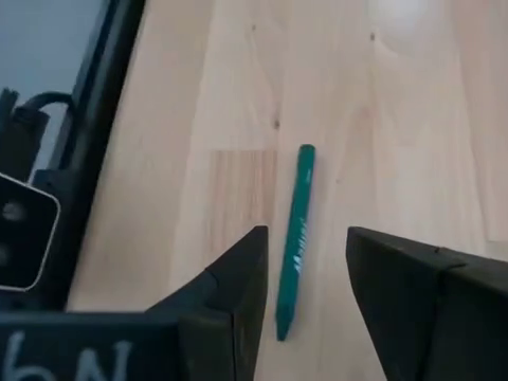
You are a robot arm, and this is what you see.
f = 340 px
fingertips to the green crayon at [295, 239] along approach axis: 0.040 m
